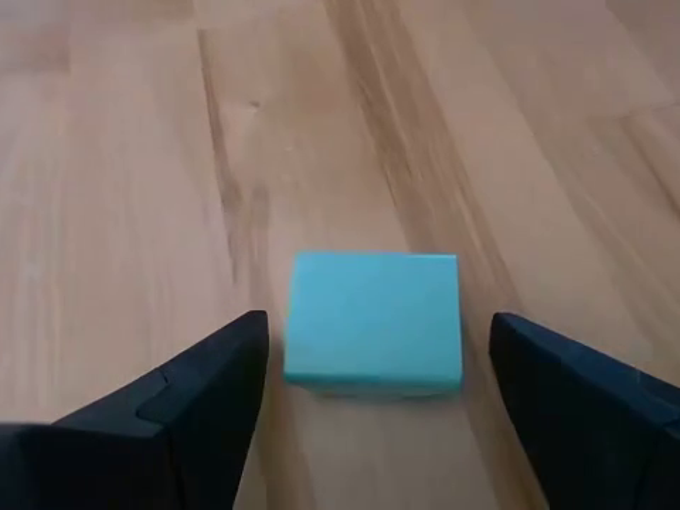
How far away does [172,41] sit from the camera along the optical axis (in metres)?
0.165

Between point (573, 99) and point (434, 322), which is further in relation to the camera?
point (573, 99)

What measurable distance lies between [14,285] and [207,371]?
3.35 inches

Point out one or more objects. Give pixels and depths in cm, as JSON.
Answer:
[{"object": "cyan block", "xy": [374, 325], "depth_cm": 9.5}]

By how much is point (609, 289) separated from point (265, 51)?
131 mm

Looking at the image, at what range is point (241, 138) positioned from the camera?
0.470 ft

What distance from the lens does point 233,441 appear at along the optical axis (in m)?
0.081

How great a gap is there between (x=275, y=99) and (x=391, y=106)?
0.124 ft

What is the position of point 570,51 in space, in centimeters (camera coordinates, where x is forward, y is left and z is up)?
(15.1, -7.6, 6.7)

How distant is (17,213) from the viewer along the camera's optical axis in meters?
0.136

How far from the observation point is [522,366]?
9.1 centimetres

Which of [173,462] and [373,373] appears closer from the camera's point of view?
[173,462]

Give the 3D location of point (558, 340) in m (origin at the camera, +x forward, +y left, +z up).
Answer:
(0.087, -0.041, -0.016)

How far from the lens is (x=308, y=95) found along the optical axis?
14.9 cm

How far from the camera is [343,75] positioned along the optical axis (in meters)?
0.153

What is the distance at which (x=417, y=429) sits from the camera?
0.103 metres

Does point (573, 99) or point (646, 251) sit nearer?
point (646, 251)

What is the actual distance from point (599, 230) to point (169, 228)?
0.118 metres
